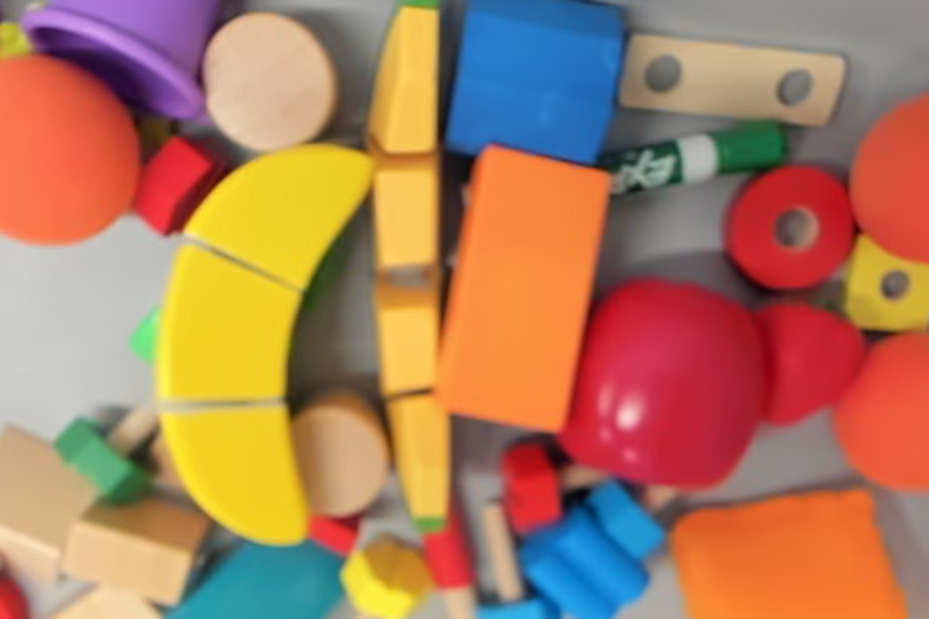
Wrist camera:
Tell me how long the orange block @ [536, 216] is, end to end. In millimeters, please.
It comes to about 90 mm.
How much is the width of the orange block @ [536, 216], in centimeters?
5 cm, roughly.
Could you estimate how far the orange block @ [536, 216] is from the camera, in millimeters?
The orange block @ [536, 216] sits about 343 mm away.
